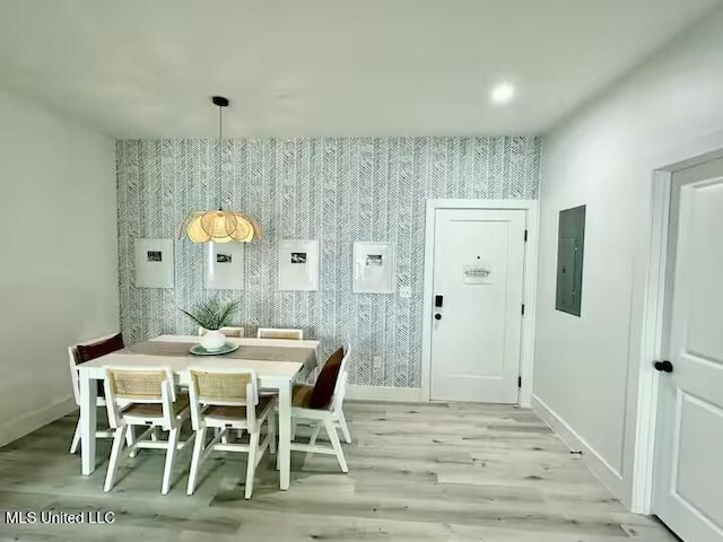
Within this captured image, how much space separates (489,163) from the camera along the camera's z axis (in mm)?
3773

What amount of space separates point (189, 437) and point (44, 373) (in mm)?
1427

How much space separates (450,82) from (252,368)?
2266 mm

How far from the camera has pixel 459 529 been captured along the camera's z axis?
212 centimetres

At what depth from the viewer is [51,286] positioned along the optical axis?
329cm

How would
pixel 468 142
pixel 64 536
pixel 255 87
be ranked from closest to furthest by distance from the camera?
pixel 64 536
pixel 255 87
pixel 468 142

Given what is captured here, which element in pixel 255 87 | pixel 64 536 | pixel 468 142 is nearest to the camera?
pixel 64 536

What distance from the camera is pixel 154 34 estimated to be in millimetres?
2070

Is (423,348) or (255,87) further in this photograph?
(423,348)

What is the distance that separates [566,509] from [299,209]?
3.20 m

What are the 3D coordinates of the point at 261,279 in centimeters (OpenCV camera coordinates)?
(-103, 9, 399)

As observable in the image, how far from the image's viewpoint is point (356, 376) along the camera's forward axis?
3982 millimetres

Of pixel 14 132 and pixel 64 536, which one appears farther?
pixel 14 132

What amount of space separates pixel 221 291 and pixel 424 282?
82.2 inches

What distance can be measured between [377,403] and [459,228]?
193 cm

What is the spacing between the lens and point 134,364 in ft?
8.60

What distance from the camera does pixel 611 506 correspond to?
2320 millimetres

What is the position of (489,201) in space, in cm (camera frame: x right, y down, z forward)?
(125, -68, 378)

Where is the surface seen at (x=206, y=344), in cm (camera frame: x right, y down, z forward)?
(-118, 56, 295)

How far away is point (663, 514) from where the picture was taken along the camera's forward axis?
7.03 feet

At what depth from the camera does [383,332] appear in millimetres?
3928

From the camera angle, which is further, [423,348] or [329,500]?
[423,348]

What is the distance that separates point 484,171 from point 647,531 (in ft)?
9.66
